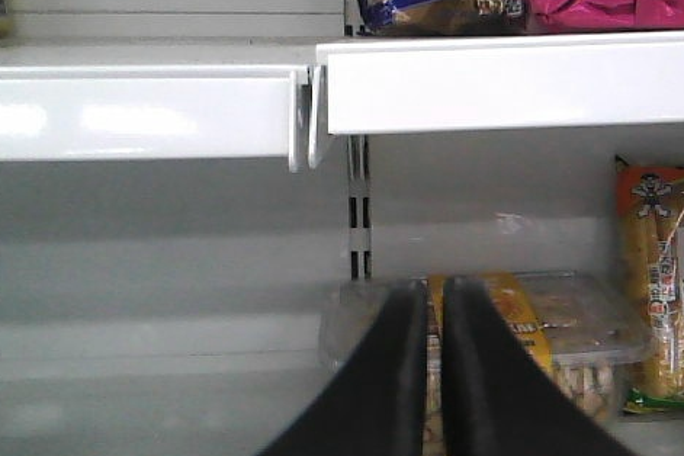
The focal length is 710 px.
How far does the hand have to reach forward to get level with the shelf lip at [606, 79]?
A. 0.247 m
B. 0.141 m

B.

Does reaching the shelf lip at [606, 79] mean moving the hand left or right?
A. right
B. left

A.

